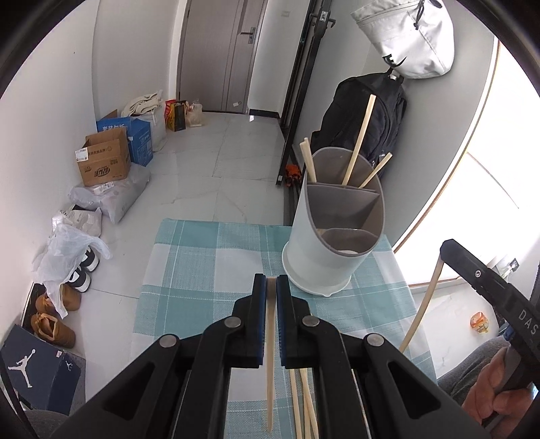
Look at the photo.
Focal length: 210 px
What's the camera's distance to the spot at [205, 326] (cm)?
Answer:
From the lens, the spot at [205, 326] is about 22.9 centimeters away.
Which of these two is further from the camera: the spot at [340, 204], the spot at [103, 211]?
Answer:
Of the two, the spot at [340, 204] and the spot at [103, 211], the farther is the spot at [103, 211].
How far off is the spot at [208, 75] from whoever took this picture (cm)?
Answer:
From the look of it, the spot at [208, 75] is 174.9 centimeters from the camera.
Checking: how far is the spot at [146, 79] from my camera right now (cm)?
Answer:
The estimated depth of the spot at [146, 79] from the camera is 117.8 centimeters.
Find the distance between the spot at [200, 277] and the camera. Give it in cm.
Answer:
The camera sees the spot at [200, 277] at a depth of 27.5 centimeters.
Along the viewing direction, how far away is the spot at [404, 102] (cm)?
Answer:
The depth of the spot at [404, 102] is 35.5 centimeters.
